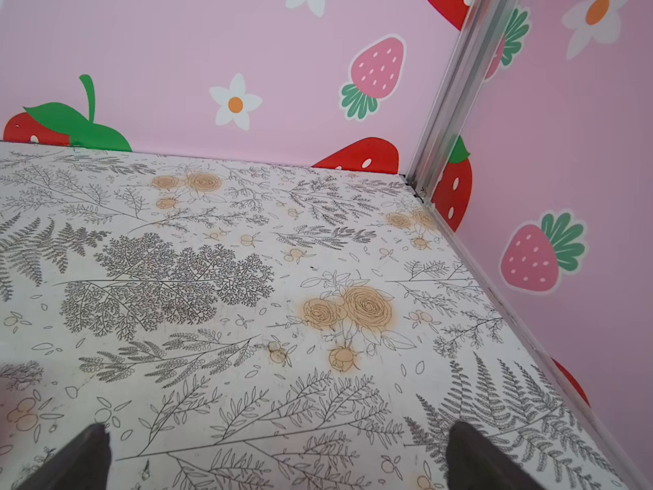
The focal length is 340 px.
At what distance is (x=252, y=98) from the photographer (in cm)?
41.9

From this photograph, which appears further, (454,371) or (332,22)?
(332,22)

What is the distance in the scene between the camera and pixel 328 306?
0.910ft

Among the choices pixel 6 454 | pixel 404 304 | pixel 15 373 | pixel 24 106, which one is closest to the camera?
pixel 6 454

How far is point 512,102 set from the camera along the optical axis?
40.2cm

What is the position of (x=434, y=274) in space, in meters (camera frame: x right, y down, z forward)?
(0.098, 0.026, 0.343)

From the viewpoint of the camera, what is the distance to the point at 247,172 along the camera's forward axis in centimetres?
40.9

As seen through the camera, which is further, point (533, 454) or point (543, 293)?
point (543, 293)

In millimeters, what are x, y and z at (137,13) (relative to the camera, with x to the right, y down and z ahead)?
(-202, -231, 340)

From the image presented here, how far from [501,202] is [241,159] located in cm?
31.8

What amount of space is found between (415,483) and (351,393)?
55mm

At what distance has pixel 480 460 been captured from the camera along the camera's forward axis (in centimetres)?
8.4

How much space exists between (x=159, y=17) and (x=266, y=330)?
334 millimetres

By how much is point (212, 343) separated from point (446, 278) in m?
0.222

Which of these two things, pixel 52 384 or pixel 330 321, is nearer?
pixel 52 384

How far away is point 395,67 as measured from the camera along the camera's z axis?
439mm

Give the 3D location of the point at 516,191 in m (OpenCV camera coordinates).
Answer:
(0.197, -0.053, 0.397)

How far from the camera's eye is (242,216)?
34.1 cm

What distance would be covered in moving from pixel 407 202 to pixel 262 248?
20.7cm

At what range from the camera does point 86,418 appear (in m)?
0.169

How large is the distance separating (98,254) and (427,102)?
16.74 inches

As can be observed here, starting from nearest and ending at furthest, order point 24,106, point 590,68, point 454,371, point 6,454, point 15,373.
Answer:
point 6,454 < point 15,373 < point 454,371 < point 590,68 < point 24,106

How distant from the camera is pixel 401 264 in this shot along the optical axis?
0.343 meters
